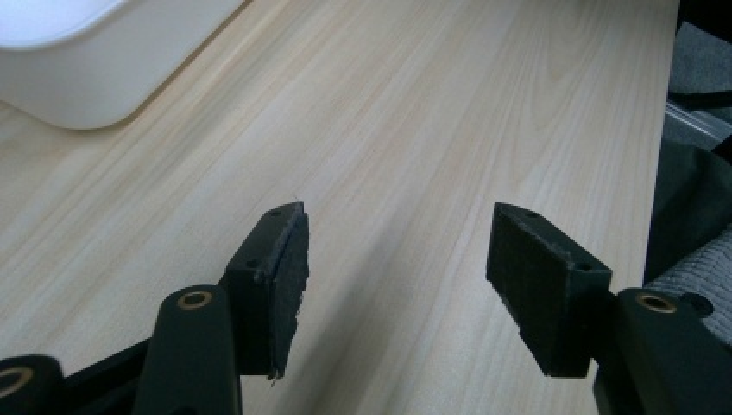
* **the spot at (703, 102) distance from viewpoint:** 118.5 centimeters
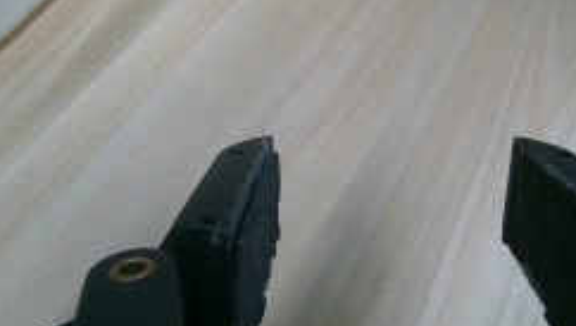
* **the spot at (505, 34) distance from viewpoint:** 19.8 centimeters
